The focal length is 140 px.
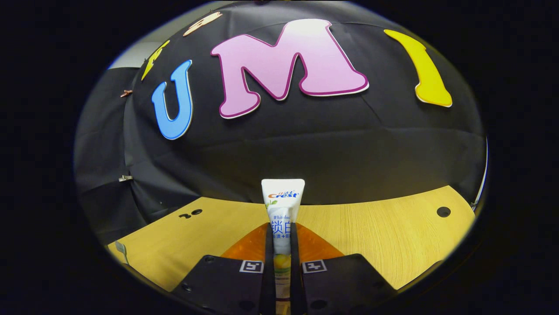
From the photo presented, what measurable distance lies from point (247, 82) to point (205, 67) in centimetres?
17.3

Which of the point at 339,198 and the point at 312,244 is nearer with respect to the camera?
the point at 312,244

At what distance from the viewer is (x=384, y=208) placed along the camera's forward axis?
11.06 inches

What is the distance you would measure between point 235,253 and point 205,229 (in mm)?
386

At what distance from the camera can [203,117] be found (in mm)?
349

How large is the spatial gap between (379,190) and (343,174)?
12.6cm

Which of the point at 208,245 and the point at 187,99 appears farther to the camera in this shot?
the point at 187,99

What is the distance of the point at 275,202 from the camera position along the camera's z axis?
0.145 metres

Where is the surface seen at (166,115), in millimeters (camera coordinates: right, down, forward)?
(-447, -205, 382)

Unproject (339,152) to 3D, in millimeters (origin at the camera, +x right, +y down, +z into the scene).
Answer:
(135, -23, 297)

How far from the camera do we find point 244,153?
0.371m

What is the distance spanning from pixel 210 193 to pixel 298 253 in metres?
0.581

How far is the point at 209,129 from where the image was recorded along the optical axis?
363mm

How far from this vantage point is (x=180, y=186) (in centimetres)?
55.6

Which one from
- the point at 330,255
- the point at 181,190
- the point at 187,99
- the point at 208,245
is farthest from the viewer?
the point at 181,190

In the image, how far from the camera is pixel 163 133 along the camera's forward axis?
1.393 feet

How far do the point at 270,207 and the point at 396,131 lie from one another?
321 millimetres

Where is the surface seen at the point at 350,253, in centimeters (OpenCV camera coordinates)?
(13.6, 20.0, 18.9)

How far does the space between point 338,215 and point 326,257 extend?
0.972 feet

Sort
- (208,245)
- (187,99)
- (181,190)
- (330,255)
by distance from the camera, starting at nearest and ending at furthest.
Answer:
(330,255), (208,245), (187,99), (181,190)

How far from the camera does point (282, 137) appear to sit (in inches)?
12.54

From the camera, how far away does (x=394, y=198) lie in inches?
11.76

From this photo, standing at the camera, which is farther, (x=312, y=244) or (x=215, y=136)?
(x=215, y=136)
